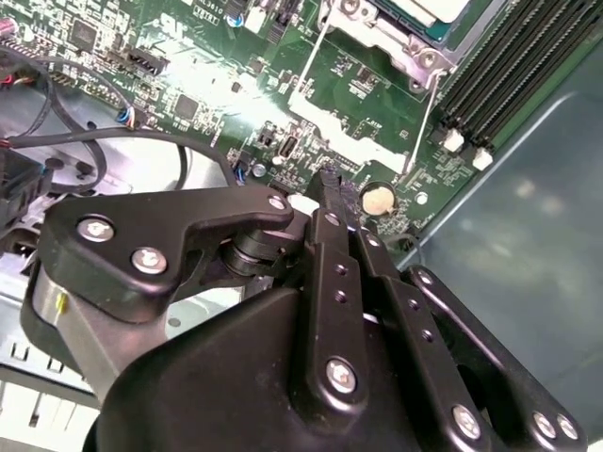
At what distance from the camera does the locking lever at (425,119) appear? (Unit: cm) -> 20.2
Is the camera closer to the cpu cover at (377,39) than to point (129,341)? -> no
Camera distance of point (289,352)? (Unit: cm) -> 7.2
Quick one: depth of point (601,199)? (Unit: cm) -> 14.9
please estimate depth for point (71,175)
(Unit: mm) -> 240
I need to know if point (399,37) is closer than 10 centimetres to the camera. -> no
